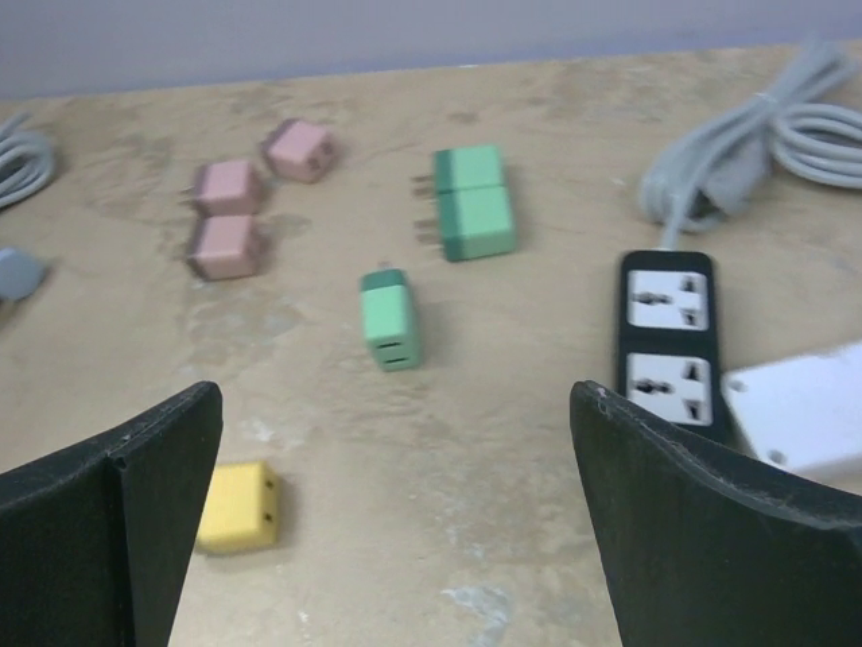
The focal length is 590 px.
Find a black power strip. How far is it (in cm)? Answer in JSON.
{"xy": [666, 299], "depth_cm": 29.0}
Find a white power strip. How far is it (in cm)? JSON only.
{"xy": [849, 410], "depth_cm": 25.4}
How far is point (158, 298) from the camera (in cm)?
42.2
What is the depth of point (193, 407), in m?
0.129
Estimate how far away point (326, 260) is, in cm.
40.7
